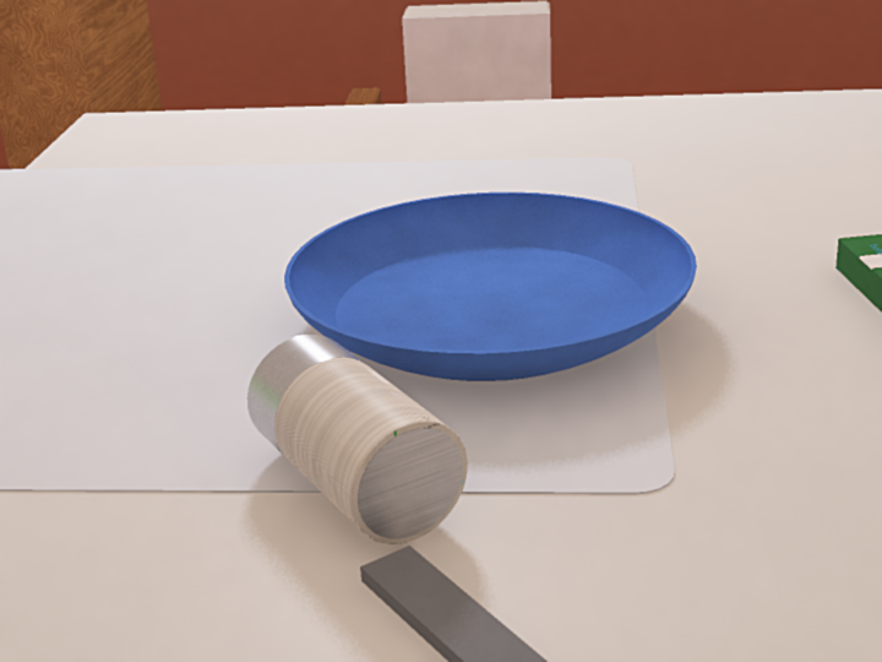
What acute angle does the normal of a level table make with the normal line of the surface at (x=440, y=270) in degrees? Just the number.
0
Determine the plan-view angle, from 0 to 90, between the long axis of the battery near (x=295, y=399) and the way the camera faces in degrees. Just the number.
30
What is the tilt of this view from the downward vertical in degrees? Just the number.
64
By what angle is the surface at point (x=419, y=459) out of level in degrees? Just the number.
90
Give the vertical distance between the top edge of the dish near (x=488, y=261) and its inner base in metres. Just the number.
0.016
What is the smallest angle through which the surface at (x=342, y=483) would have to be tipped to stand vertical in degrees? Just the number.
12
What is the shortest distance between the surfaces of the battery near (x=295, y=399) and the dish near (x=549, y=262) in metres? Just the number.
0.012
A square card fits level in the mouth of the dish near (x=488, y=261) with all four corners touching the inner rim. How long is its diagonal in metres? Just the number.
0.132
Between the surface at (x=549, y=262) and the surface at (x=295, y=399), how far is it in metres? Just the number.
0.157
